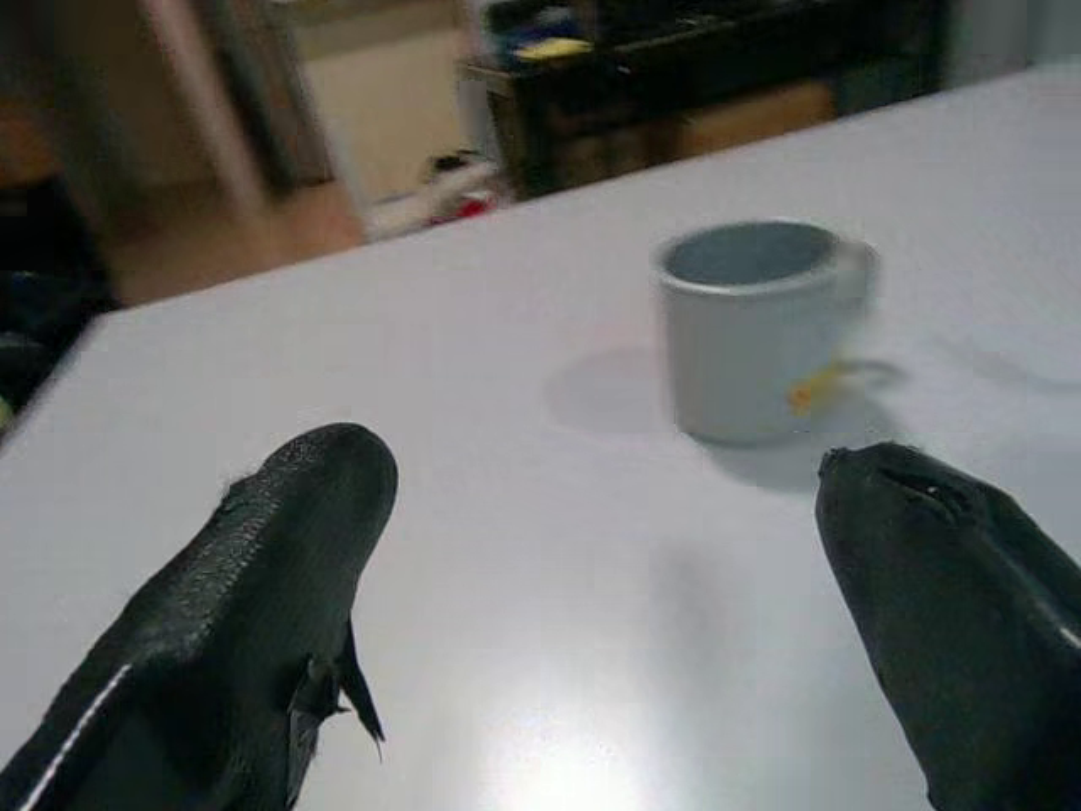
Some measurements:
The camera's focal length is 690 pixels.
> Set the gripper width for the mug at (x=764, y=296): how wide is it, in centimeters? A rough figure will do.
Around 8 centimeters
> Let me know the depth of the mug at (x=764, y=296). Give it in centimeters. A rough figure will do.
Around 25 centimeters
